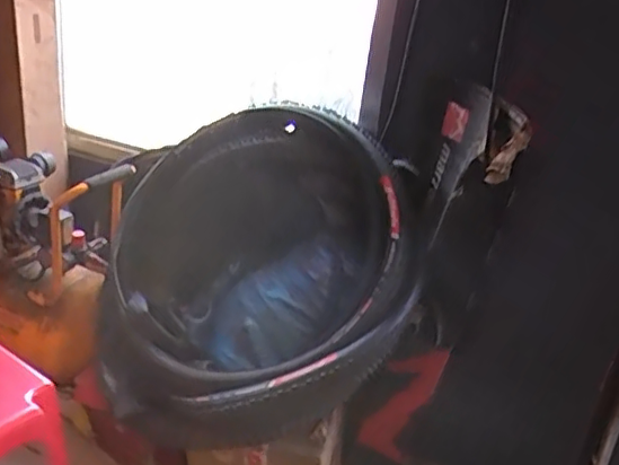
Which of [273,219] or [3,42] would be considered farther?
[3,42]

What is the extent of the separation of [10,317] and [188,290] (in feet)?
1.347

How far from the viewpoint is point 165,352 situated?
4.515ft

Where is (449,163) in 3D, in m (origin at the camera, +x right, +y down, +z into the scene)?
(0.289, -0.143, 1.398)

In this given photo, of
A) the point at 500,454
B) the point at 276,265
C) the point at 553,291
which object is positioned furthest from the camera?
the point at 500,454

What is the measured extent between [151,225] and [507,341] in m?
0.873

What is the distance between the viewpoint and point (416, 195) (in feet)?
4.675

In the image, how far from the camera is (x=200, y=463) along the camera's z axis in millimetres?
1361

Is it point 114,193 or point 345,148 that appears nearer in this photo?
point 345,148

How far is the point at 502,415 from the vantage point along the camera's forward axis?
160.4cm

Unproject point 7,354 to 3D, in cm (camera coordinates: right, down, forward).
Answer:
(-53.8, 21.8, 119.6)

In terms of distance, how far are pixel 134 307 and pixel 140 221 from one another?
296 mm

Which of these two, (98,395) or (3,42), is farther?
(3,42)

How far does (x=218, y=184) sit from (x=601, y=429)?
1.035 meters

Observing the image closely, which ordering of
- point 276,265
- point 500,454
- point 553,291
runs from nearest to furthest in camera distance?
point 553,291
point 276,265
point 500,454

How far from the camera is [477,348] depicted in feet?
4.977

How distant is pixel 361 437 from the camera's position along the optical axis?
1596 mm

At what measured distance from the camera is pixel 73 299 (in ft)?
5.120

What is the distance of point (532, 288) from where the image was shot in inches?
51.54

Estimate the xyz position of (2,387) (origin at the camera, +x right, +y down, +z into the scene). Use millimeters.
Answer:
(-518, 262, 1135)

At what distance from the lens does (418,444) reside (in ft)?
5.645

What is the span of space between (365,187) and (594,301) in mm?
517

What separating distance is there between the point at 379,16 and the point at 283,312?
0.651 m
